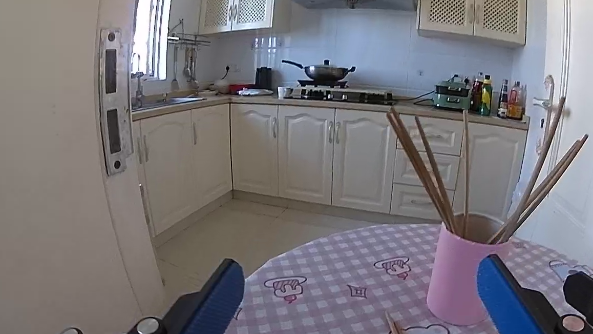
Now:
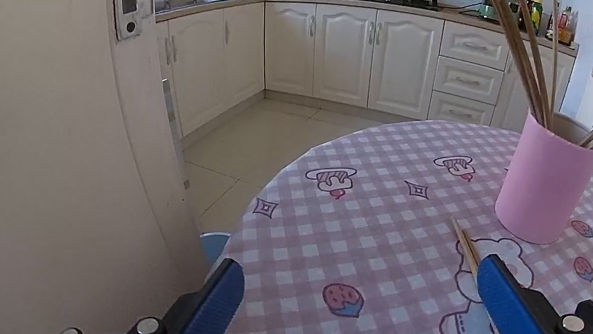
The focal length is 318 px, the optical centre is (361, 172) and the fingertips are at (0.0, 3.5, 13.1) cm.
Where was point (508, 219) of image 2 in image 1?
[436, 308]
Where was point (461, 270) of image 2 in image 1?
out of view
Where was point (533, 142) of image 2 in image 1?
[447, 245]
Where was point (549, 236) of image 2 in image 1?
[474, 318]
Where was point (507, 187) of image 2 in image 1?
[433, 283]
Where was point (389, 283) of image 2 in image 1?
out of view
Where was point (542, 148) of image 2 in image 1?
[454, 249]
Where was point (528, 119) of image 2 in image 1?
[442, 226]
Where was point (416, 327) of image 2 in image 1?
out of view
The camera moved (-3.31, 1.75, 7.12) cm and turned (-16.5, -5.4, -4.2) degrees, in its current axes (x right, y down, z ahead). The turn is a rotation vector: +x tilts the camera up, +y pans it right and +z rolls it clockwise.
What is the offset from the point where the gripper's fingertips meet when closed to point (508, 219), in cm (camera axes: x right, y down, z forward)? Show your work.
In image 1: (436, 308)
Lens distortion: too large to triangulate
Depth by eye ≈ 28.1 cm
Right of the camera ≈ 14.3 cm
Down from the camera ≈ 4.5 cm
From the fingertips = (right, down, depth) - fingertips = (14.3, 4.5, 28.1) - (0.0, 3.5, 13.1) = (14.3, 1.0, 15.0) cm
Between the fingers? no
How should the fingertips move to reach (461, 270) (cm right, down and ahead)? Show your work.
In image 1: out of view, so can't triangulate
Depth by eye ≈ 23.9 cm
Right of the camera ≈ 8.1 cm
Down from the camera ≈ 7.9 cm
From the fingertips = (right, down, depth) - fingertips = (8.1, 7.9, 23.9) - (0.0, 3.5, 13.1) = (8.1, 4.4, 10.8) cm
Between the fingers? no
